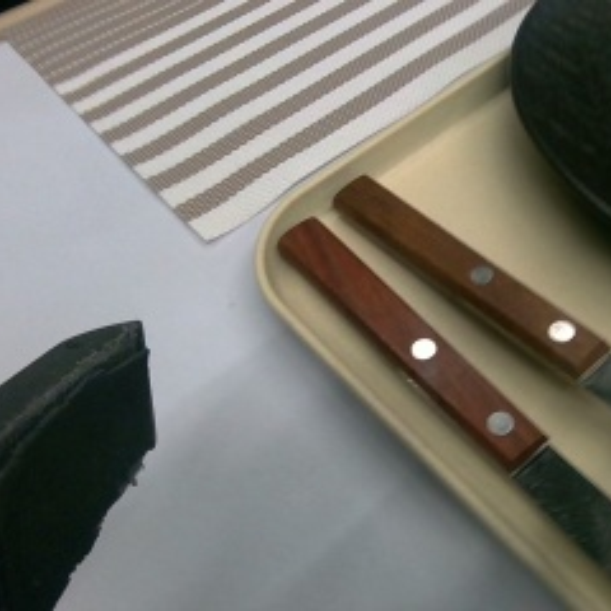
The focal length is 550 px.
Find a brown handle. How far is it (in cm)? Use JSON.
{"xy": [500, 428], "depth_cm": 13.1}
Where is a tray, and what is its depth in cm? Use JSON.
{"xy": [456, 159], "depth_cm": 20.0}
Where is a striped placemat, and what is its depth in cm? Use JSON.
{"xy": [235, 90], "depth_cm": 24.7}
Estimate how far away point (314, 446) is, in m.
0.148
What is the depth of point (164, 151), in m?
0.228
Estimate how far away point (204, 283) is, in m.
0.185
